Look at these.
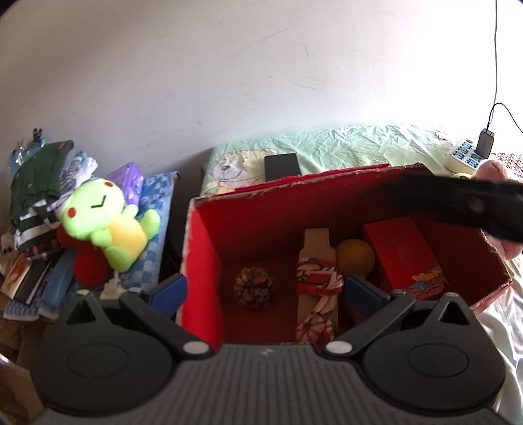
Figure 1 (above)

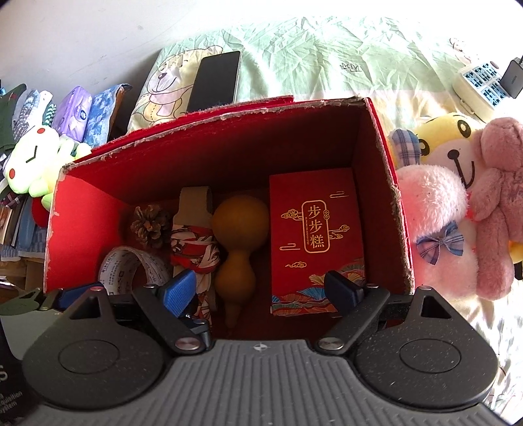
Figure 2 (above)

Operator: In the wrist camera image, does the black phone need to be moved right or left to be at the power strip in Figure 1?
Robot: Right.
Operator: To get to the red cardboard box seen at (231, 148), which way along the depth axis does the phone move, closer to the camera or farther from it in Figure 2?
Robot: Closer.
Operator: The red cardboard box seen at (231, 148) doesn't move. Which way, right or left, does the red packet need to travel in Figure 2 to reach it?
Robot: Left.
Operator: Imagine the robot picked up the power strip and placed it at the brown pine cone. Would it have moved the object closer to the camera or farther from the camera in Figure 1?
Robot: Closer.
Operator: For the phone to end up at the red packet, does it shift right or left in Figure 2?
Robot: Right.
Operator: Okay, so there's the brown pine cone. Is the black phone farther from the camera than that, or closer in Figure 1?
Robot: Farther.
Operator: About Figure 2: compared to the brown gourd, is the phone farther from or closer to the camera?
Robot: Farther.
